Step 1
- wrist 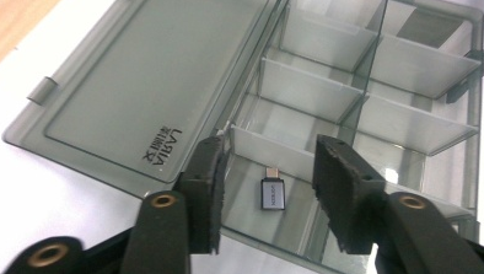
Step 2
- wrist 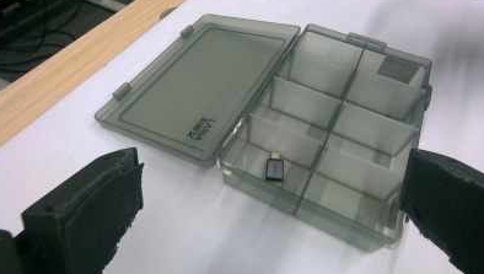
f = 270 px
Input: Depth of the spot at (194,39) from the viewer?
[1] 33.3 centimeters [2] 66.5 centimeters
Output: 1
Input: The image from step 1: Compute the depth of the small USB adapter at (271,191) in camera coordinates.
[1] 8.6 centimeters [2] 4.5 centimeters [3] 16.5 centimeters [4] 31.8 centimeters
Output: 3
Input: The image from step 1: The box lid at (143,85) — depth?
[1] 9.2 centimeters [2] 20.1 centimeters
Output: 2
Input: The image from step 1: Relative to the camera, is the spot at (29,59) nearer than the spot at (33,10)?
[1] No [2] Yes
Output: 2
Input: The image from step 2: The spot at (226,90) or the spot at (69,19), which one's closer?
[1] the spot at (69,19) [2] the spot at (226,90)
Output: 2
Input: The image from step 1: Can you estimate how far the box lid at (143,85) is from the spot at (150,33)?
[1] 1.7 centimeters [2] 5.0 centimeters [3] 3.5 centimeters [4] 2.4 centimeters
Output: 2
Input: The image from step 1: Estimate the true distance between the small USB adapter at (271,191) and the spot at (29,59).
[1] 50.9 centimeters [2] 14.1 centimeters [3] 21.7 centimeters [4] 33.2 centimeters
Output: 3
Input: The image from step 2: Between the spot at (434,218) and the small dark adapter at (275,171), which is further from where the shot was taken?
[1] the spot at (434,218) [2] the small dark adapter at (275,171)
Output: 2
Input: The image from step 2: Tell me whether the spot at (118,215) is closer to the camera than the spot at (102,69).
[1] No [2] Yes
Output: 2
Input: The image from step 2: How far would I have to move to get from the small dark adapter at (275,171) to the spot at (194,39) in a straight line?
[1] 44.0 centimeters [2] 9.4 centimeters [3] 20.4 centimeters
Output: 3
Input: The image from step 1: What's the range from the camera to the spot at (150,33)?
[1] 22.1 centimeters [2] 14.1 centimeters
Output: 1
